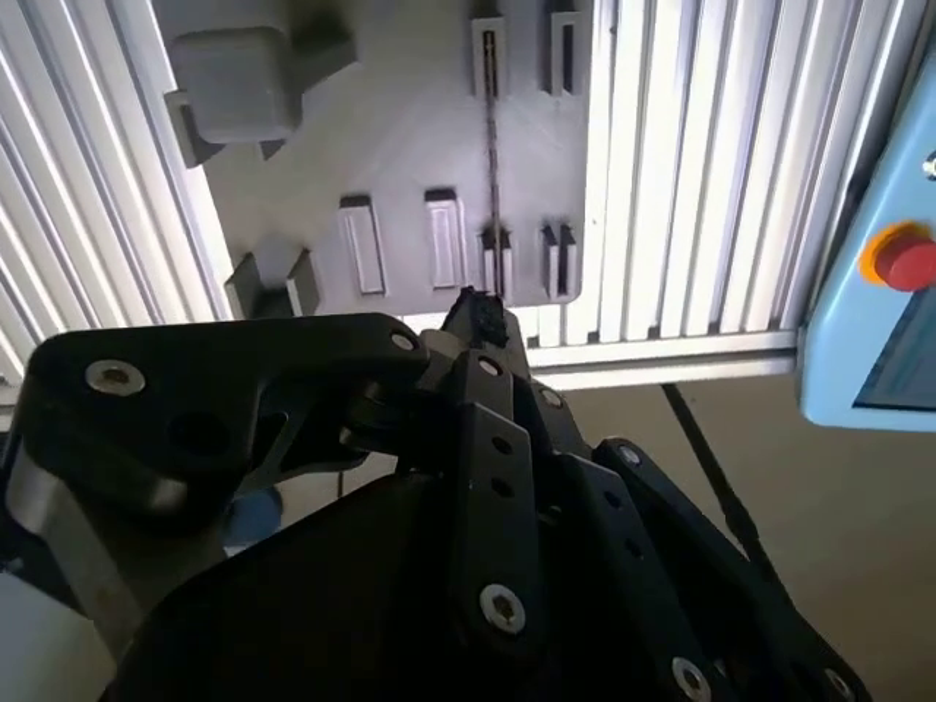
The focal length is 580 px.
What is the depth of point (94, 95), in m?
0.294
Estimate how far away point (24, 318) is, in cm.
36.1
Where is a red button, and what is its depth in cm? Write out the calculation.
Position in the image: (904, 262)
Opposite edges: (905, 233), (905, 290)
Size in pixels = 290 - 233 = 57 px
Actual size ≈ 3.0 cm
Distance from the camera = focal length × actual size / size in pixels = 580 × 3.0 / 57 = 30.5 cm
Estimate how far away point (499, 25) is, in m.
0.259
